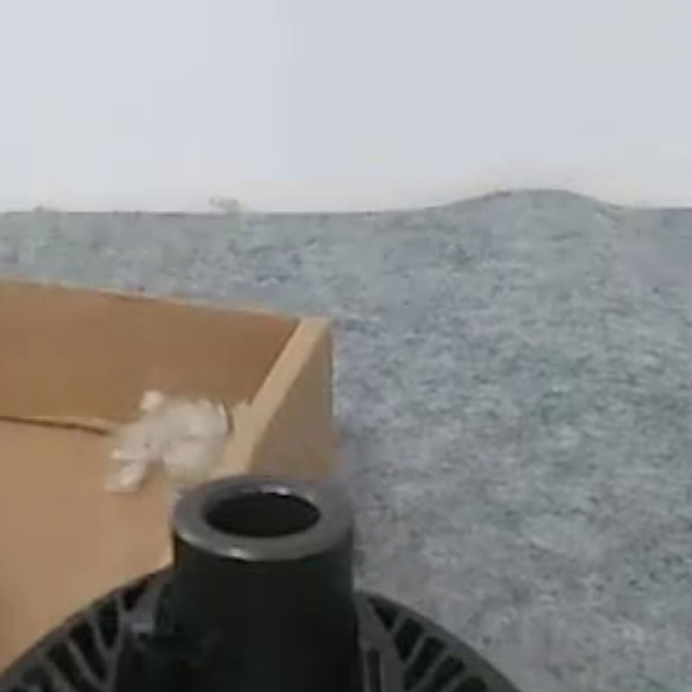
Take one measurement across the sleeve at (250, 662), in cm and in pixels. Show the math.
Physical size ≈ 1.7 cm
Edge pixels: (187, 665), (355, 658)
Size in pixels = √((355 - 187)² + (665 - 658)²) = 168 px
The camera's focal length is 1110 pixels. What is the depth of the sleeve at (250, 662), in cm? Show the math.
Distance from the camera = focal length × physical size / size in pixels = 1110 × 1.7 / 168 = 11.2 cm
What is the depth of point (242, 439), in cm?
20.1
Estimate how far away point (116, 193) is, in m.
0.424
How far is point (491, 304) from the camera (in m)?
0.345
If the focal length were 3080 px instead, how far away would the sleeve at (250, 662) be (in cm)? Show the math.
Distance from the camera = focal length × physical size / size in pixels = 3080 × 1.7 / 168 = 31.2 cm
